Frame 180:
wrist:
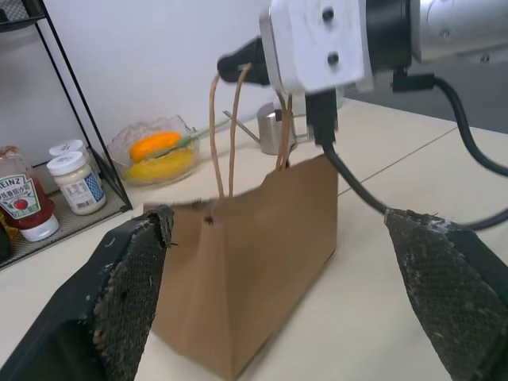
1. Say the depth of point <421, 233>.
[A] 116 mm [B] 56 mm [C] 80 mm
[C]
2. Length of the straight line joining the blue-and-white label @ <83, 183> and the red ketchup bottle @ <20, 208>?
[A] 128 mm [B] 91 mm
[B]
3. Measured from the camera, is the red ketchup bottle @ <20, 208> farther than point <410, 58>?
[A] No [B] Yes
[B]
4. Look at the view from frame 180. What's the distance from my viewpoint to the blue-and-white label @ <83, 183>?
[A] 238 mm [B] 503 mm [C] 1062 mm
[B]
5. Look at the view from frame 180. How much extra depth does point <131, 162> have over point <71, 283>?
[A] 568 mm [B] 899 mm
[A]
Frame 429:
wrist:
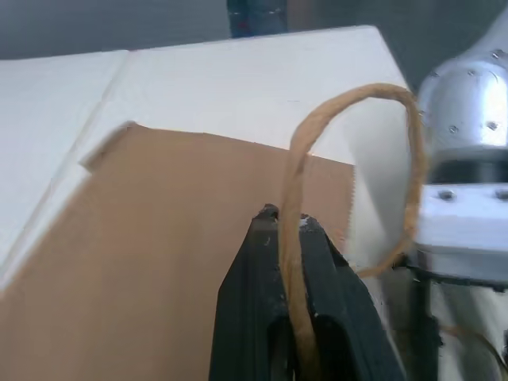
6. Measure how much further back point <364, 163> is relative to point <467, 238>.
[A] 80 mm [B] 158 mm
[B]
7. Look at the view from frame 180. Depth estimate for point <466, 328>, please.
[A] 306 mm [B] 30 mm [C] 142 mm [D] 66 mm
[D]
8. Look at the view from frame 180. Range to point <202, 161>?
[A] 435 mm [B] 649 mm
[B]
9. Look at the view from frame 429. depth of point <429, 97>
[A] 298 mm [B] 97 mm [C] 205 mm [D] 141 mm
[C]
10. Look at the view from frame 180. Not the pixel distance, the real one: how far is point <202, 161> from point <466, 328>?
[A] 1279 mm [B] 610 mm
[B]
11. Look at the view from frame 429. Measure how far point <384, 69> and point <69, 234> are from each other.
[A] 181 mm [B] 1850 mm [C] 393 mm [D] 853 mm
[C]
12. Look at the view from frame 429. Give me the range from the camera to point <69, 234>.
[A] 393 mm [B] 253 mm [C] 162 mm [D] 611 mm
[B]
